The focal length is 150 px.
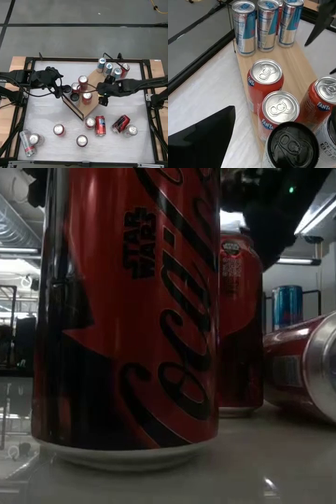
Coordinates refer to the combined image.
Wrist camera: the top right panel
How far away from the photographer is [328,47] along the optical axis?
1.721 feet

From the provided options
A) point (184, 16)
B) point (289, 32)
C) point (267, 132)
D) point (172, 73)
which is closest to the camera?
point (267, 132)

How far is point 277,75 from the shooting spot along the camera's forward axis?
0.801ft

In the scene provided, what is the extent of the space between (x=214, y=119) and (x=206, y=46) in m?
1.89

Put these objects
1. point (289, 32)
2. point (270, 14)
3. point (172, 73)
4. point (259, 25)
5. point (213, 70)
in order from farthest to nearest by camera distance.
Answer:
point (172, 73)
point (213, 70)
point (289, 32)
point (259, 25)
point (270, 14)

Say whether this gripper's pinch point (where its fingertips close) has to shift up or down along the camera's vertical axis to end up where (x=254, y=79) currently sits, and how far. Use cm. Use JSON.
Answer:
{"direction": "up", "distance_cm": 2.7}

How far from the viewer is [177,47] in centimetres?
183.3

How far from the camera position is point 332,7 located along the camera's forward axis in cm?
24.3

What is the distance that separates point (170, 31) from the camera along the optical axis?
2.01 meters

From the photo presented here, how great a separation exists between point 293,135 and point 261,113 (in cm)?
6.8

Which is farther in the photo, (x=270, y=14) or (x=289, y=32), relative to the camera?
(x=289, y=32)

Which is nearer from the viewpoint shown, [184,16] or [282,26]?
[282,26]

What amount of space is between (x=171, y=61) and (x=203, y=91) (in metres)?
1.50

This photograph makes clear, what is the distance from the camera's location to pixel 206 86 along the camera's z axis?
1.425ft

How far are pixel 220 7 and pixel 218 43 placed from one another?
2123 mm

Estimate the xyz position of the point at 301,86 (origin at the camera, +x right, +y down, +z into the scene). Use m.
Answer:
(0.129, 0.005, 0.381)

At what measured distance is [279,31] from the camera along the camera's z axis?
0.43m

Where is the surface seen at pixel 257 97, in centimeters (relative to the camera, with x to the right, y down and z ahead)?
(1.0, 2.4, 26.2)

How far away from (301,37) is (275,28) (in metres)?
0.21

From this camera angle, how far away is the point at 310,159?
0.470 feet

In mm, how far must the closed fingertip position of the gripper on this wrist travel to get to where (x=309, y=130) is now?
72

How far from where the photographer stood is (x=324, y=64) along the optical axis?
47.9cm

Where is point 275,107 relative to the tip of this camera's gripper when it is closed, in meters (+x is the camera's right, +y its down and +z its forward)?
(0.011, 0.013, 0.106)

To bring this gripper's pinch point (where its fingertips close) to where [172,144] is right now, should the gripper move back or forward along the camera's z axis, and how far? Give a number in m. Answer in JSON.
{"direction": "back", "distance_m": 0.048}

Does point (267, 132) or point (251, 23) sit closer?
point (267, 132)

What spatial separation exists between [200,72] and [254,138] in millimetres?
251

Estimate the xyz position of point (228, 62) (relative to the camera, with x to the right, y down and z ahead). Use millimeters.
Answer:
(-71, -68, 485)
